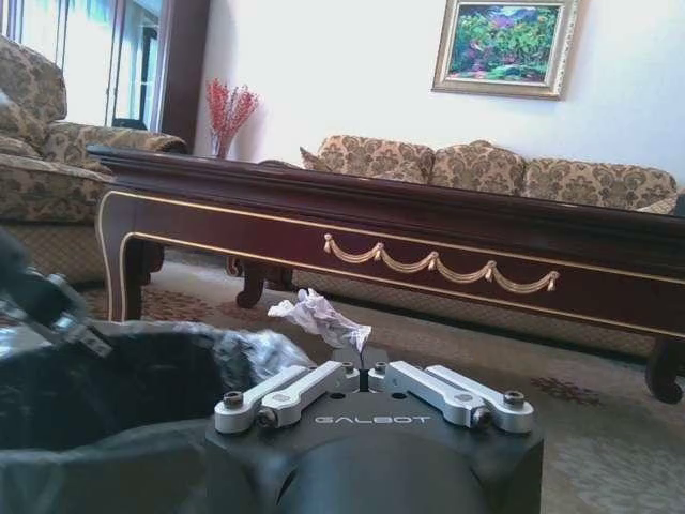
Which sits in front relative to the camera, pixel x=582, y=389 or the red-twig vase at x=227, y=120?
pixel x=582, y=389
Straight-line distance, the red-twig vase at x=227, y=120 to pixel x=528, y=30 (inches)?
83.2in
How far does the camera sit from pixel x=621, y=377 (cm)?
154.8cm
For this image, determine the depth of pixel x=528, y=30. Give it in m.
2.623m
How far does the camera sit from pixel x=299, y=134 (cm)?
310.6cm
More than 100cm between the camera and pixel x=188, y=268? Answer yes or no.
yes
